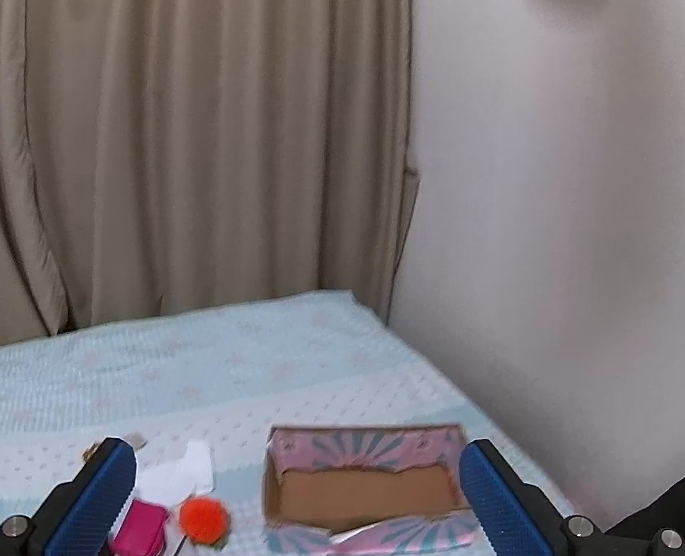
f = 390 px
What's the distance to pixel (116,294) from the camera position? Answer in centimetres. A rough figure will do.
Roughly 92cm from the viewpoint.
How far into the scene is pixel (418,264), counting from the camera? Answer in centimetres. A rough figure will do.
It's roughly 112cm from the lens.
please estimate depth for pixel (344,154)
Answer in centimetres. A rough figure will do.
107cm, roughly.
